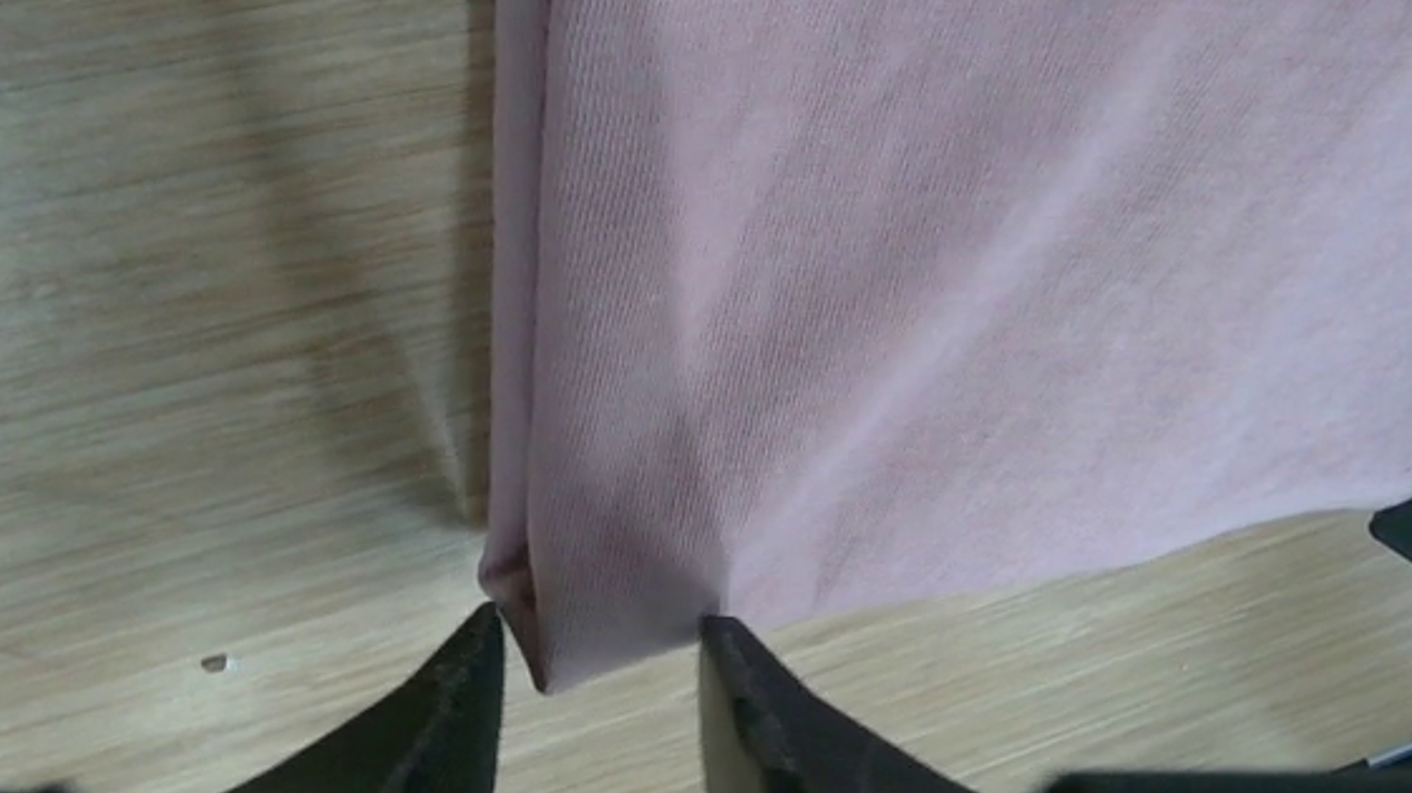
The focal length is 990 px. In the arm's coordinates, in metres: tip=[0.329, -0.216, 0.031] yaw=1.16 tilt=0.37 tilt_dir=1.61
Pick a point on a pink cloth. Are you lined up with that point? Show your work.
Pink cloth: pixel (965, 242)
Going straight down, the gripper lands at: (606, 622)
Gap right in the picture ≈ 0.050 m
Gap up in the picture ≈ 0.052 m
Picture right, in the arm's axes = (cos(yaw), sin(yaw)) = (cos(1.16), sin(1.16)) = (0.399, 0.917)
Picture up, in the arm's axes = (-sin(yaw), cos(yaw)) = (-0.917, 0.399)
Move = gap right * picture right + gap up * picture up = 0.050 * (0.399, 0.917) + 0.052 * (-0.917, 0.399) = (-0.028, 0.067) m
Target = tip + move = (0.329, -0.216) + (-0.028, 0.067) = (0.301, -0.149) m
Length of the move = sqrt((-0.028)^2 + 0.067^2) = 0.073 m
Lined up (within 0.02 m)? 0.073 >= 0.02, so no
